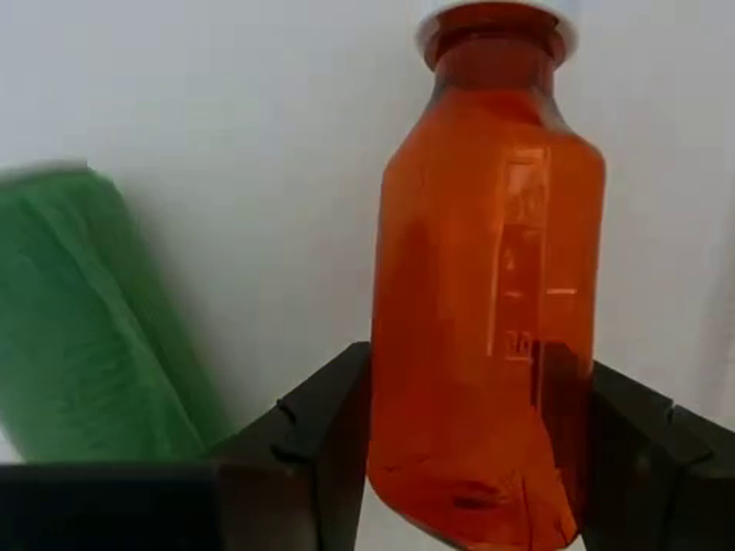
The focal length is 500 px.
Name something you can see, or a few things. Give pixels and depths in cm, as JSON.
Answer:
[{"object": "translucent orange bottle", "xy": [486, 291], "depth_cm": 7.7}]

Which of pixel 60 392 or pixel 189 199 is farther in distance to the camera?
pixel 189 199

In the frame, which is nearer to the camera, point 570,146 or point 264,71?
point 570,146

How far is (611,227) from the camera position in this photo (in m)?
0.147

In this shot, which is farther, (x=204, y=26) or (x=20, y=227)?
(x=204, y=26)

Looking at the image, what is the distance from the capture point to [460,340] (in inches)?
3.09

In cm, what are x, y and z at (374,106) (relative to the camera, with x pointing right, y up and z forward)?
(0.2, 4.8, 13.9)

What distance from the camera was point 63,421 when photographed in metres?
0.111

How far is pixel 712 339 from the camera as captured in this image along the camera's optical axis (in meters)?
0.150

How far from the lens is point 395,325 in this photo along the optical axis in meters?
0.084

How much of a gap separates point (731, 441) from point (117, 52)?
15.7 centimetres

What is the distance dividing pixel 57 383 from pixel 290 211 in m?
0.068

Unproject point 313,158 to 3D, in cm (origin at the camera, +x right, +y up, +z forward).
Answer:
(-1.5, 3.3, 14.0)

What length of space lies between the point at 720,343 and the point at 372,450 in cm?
13.2

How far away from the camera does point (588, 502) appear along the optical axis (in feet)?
0.253

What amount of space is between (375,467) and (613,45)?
0.446 feet

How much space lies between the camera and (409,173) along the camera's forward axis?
0.084 metres

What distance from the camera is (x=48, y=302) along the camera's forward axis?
108mm
